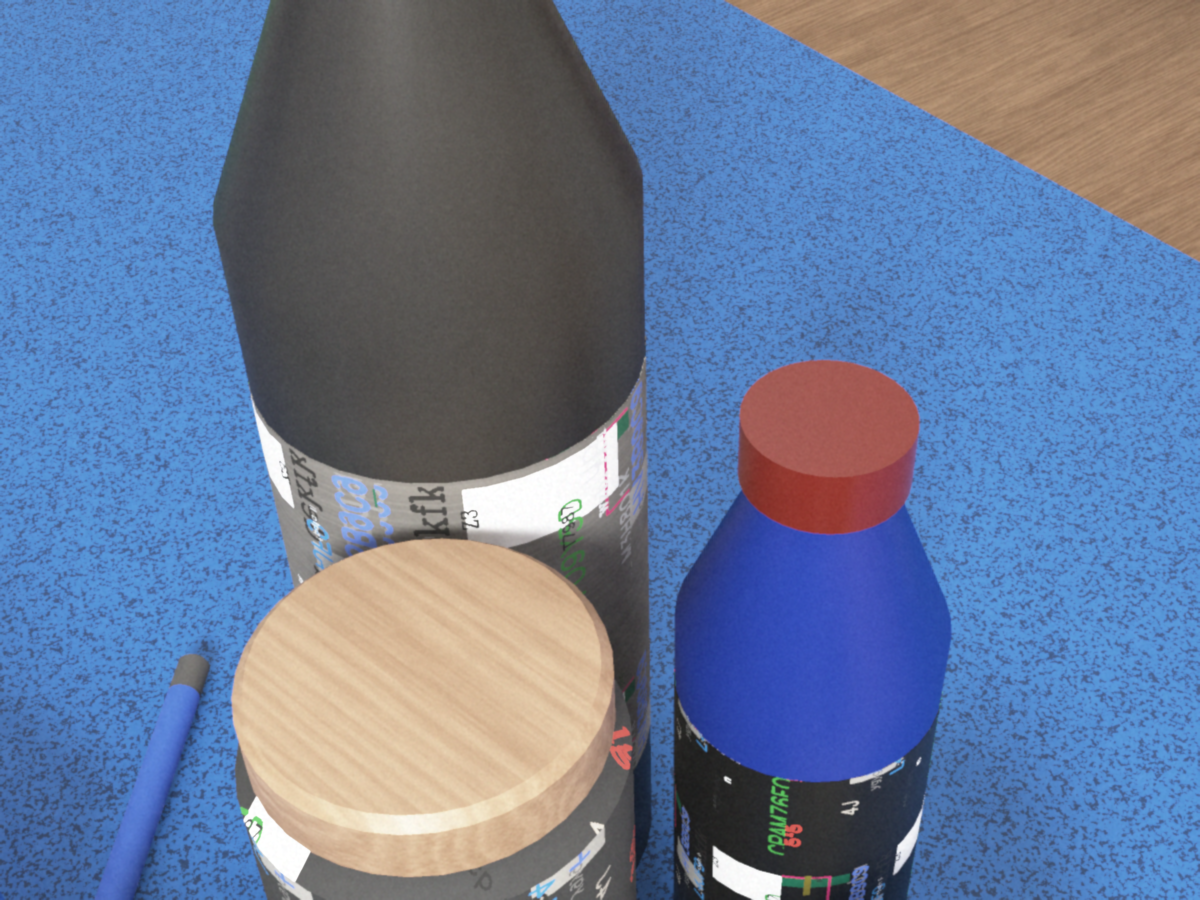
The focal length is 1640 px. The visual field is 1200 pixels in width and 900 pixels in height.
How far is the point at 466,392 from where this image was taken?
27.3 centimetres

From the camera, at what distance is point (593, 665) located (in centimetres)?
26.4

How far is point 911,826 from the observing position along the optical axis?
0.33m

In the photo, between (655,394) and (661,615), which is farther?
(655,394)

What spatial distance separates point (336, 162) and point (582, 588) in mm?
102

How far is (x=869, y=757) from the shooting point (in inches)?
11.73

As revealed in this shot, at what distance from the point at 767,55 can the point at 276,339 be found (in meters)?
0.46

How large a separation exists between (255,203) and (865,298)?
336 millimetres

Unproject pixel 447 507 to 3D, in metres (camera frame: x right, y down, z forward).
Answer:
(-0.027, 0.010, 0.290)

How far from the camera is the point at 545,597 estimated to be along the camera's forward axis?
0.28m

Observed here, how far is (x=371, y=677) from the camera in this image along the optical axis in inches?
10.35

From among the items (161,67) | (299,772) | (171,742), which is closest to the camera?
(299,772)

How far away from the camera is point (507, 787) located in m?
0.25

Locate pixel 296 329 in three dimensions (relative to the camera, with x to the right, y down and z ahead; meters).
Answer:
(-0.050, -0.020, 0.271)

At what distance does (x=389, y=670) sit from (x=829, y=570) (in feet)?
0.25

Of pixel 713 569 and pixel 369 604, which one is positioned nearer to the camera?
pixel 369 604

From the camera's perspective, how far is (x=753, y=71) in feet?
2.26

